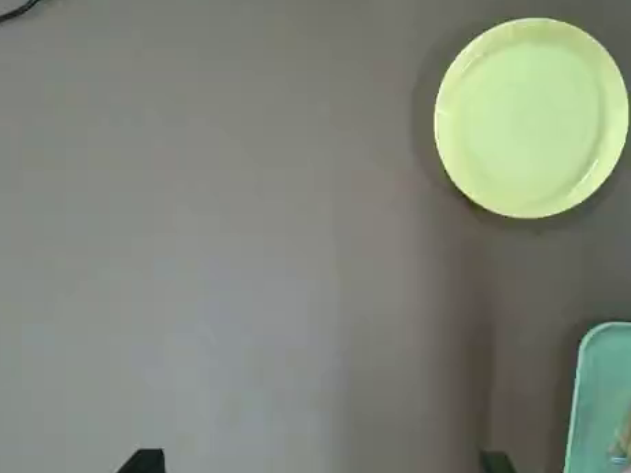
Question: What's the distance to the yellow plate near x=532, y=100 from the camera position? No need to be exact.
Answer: 52 centimeters.

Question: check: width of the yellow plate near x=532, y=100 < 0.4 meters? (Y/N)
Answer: Y.

